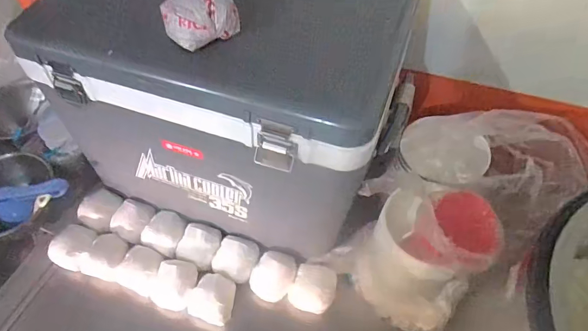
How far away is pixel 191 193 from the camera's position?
2.028ft

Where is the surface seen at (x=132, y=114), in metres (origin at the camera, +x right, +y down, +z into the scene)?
(-0.221, -0.070, 0.523)

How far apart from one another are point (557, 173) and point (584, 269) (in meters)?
0.130

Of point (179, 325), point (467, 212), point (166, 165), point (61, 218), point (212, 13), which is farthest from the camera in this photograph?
point (61, 218)

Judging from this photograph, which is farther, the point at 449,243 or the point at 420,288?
the point at 420,288

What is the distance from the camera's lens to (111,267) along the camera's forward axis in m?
0.630

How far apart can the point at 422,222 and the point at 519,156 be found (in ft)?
0.681

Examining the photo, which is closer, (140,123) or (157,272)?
(140,123)

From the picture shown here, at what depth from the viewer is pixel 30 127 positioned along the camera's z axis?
0.728 m

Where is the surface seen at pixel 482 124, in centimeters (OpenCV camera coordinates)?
(27.9, -6.0, 64.4)

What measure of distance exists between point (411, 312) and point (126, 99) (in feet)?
1.571

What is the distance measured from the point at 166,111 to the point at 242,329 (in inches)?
15.07

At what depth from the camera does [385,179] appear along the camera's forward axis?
528mm

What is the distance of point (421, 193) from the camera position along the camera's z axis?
1.763 ft

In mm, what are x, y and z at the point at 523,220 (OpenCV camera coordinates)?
(317, 80, 599)

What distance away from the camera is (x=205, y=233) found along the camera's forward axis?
0.687m

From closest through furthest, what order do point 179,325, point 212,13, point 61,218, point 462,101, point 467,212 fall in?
point 212,13
point 467,212
point 179,325
point 61,218
point 462,101

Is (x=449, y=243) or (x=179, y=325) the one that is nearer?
(x=449, y=243)

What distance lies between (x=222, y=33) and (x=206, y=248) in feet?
1.240

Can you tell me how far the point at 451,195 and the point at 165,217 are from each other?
48.2 cm

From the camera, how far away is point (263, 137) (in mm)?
460

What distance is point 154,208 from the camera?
0.727 meters

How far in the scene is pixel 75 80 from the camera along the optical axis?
0.485 metres
